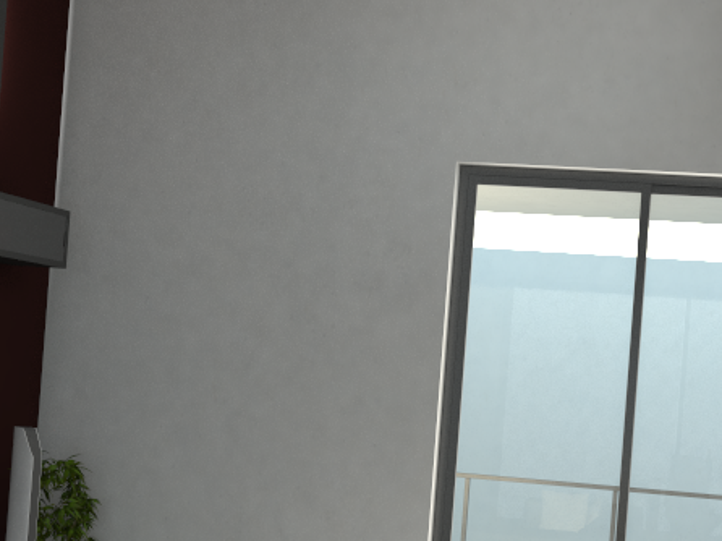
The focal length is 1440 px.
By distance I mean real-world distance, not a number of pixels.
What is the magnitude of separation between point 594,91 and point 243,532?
299 centimetres

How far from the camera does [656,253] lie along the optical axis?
24.3 feet

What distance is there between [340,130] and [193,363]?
1.49m

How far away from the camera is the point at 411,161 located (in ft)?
25.2

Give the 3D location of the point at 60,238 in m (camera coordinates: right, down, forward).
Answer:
(-1.54, -0.15, 7.65)

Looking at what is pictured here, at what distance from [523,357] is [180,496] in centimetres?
202

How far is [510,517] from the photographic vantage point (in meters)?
7.47

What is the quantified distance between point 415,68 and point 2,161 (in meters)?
2.18

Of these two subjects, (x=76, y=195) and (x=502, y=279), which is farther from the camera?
(x=76, y=195)

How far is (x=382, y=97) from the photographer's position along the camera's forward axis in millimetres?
7758

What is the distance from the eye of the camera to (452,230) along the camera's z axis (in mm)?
7619

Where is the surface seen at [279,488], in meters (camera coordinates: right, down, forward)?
(-0.44, 1.17, 7.72)

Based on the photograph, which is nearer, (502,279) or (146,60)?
(502,279)

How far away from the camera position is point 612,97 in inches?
292

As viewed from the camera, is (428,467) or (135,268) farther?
(135,268)

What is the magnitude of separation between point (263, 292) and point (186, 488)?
114 centimetres

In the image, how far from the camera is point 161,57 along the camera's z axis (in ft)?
26.6

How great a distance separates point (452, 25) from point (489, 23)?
20 centimetres

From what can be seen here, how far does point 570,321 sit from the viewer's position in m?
7.48

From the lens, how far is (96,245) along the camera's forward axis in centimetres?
812

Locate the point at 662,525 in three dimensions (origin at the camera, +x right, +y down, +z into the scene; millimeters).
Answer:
(1563, 1321, 7277)
